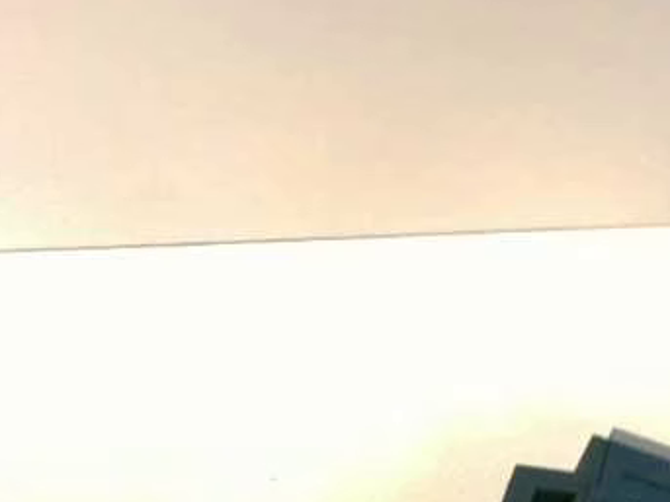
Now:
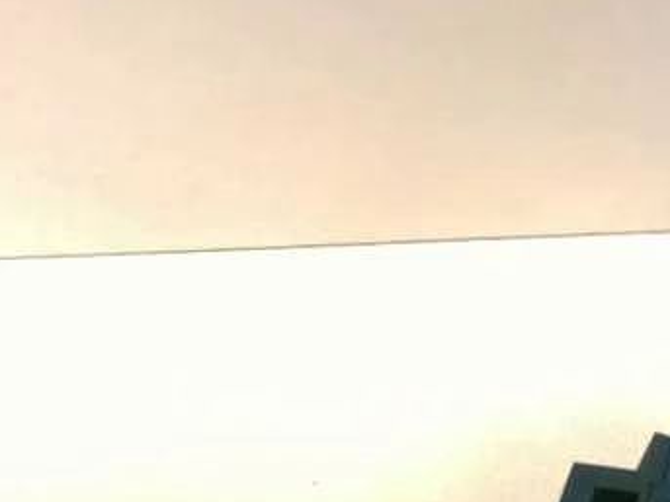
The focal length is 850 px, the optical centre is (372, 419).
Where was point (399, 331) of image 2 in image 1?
[355, 328]
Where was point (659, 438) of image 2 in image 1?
[596, 440]
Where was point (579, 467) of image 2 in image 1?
[520, 469]
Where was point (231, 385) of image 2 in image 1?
[192, 383]
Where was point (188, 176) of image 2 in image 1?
[149, 175]
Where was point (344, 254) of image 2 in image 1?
[303, 251]
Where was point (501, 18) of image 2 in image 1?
[454, 27]
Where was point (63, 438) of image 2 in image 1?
[29, 435]
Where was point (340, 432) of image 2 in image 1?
[298, 429]
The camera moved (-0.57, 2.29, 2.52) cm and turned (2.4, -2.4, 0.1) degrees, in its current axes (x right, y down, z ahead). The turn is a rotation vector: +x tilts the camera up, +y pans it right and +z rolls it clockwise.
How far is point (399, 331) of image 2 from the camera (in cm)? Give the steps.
In image 1: (355, 328)
Lens distortion: small
Corrected for the turn = (355, 328) rotated by (-2.4, 2.4, -0.1) degrees = (390, 364)
Parallax in y = 364 - 331 = 33 px
Pixels from centre = 364 - 419 = -55 px
Depth = (focal length · move down - pixels from centre · move ahead) / parallax = (850 · 2.29 - (-55) · 2.52) / 33 = (1946.5 - (-138.6)) / 33 = 2085.1 / 33 = 63.2 cm
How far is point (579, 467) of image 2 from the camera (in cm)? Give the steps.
In image 1: (520, 469)
Lens distortion: small
Corrected for the turn = (520, 469) rotated by (-2.4, 2.4, -0.1) degrees = (558, 505)
Parallax in y = 505 - 467 = 38 px
Pixels from centre = 505 - 419 = 86 px
Depth = (focal length · move down - pixels from centre · move ahead) / parallax = (850 · 2.29 - 86 · 2.52) / 38 = (1946.5 - 216.72) / 38 = 1729.78 / 38 = 45.5 cm
